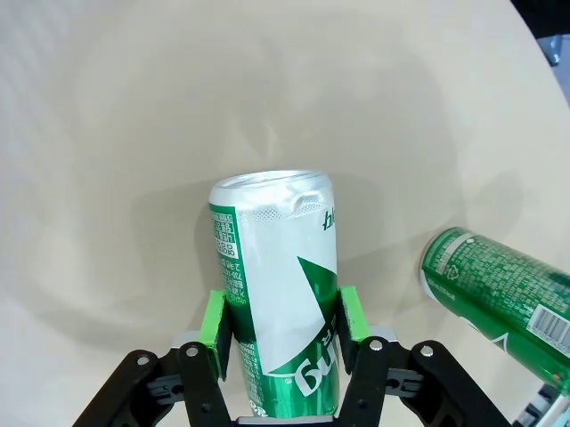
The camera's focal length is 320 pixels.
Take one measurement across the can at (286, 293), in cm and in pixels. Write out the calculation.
Physical size ≈ 4.5 cm
Endpoints: (227, 300), (336, 289)
Apparent size = √((336 - 227)² + (300 - 289)²) = 110 px
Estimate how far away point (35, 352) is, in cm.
14.7
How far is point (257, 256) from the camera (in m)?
0.117
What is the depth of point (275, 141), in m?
0.155
